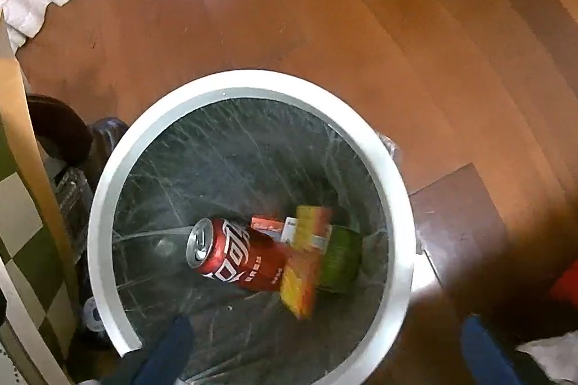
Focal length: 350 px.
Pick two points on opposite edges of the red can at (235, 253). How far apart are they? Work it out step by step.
Physical size ≈ 6.4 cm
Endpoints: (228, 282), (244, 225)
Size in the image = √((244 - 228)² + (282 - 225)²) = 59 px
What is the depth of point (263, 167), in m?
0.356
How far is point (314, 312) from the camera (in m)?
0.364
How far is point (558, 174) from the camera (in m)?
0.449
